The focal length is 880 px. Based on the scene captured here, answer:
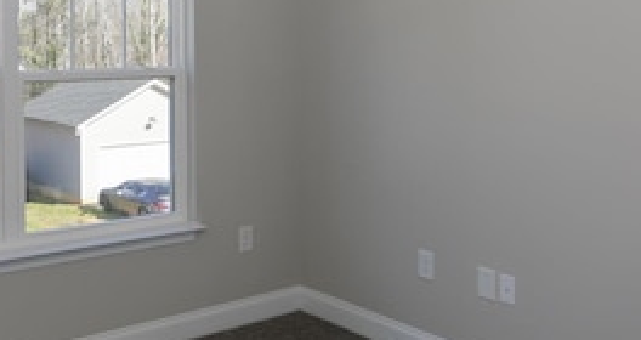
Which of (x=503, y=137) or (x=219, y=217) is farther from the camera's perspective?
(x=219, y=217)

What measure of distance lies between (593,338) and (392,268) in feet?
3.19

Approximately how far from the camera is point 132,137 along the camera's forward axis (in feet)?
12.6

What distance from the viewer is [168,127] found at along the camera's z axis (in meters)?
3.96

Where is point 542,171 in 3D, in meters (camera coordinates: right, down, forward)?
(0.80, 0.00, 3.36)

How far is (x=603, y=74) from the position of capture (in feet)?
10.3

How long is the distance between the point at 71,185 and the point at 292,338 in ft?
4.03

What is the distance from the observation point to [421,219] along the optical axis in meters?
3.82

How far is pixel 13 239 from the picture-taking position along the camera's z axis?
3442 millimetres

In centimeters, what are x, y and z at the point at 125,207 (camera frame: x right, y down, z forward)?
(-88, 17, 385)

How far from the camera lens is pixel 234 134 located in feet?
13.5

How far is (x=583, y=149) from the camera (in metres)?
3.23

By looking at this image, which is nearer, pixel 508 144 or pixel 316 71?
pixel 508 144

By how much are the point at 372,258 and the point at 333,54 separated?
0.96m

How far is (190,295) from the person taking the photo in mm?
4021

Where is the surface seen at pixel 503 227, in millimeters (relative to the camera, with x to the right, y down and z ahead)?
(692, 217, 3509)

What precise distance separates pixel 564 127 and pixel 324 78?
4.21 feet

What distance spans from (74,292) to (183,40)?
1.23 metres

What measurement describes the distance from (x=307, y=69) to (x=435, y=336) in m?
1.39

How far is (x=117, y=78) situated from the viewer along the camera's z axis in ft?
12.3

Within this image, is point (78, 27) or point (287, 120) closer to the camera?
point (78, 27)
